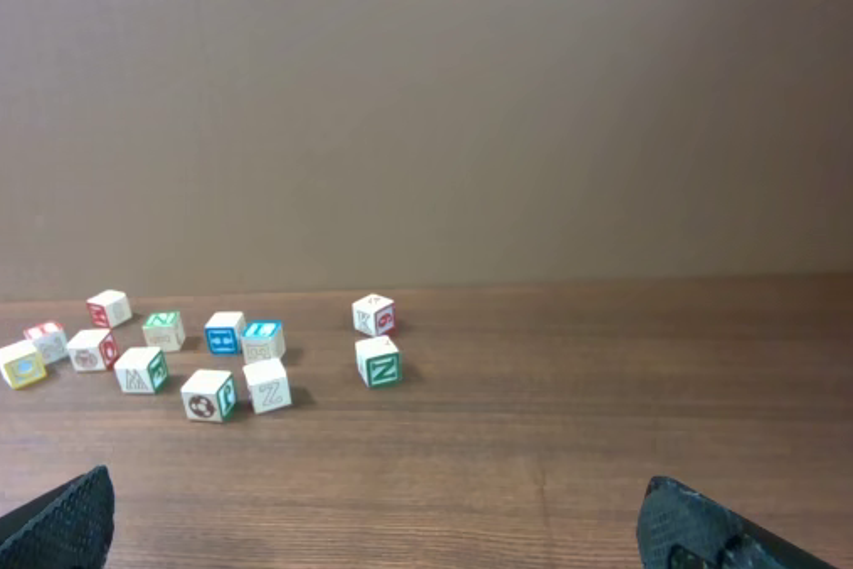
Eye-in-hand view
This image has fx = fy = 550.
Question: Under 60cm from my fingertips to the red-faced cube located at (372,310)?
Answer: yes

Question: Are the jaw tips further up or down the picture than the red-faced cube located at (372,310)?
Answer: down

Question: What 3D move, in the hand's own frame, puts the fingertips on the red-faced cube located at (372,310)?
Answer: left: 0.7cm, down: 15.4cm and forward: 40.0cm

